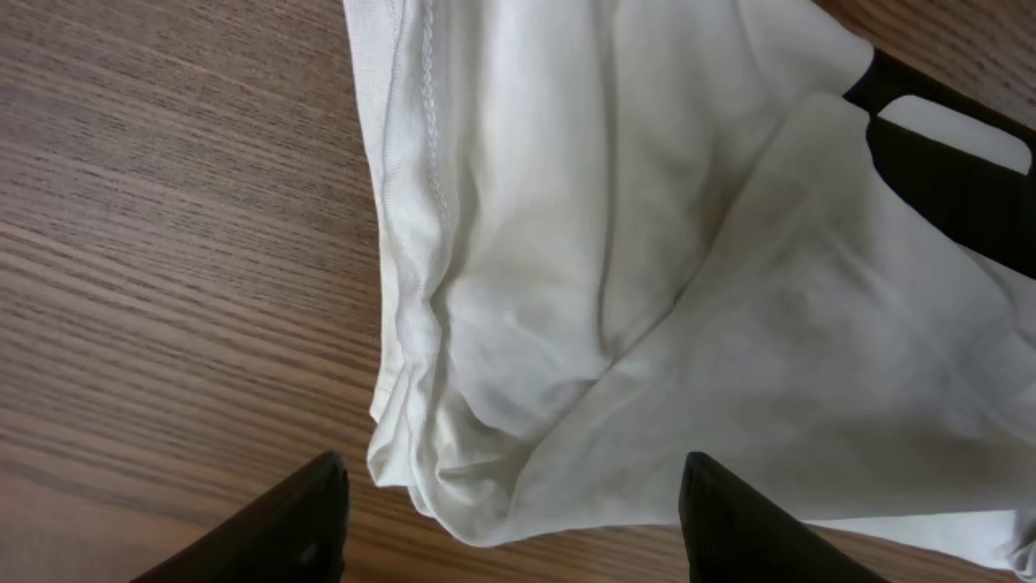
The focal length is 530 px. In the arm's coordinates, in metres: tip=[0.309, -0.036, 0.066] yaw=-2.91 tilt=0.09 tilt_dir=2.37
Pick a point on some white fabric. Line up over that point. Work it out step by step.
White fabric: at (674, 290)
Where the gripper would land: (505, 301)
Offset right in the picture ≈ 0.051 m
Offset up in the picture ≈ -0.002 m
Picture right, in the arm's axes = (cos(yaw), sin(yaw)) = (cos(-2.91), sin(-2.91)) = (-0.973, -0.230)
Picture up, in the arm's axes = (-sin(yaw), cos(yaw)) = (0.230, -0.973)
Move = offset right × picture right + offset up × picture up = 0.051 × (-0.973, -0.230) + (-0.002) × (0.230, -0.973) = (-0.050, -0.010) m
New position = tip + move = (0.309, -0.036) + (-0.050, -0.010) = (0.259, -0.046) m
Length of the move = √((-0.050)² + (-0.010)²) = 0.051 m
Lined up before the move (within 0.02 m)? 0.051 ≥ 0.02, so no
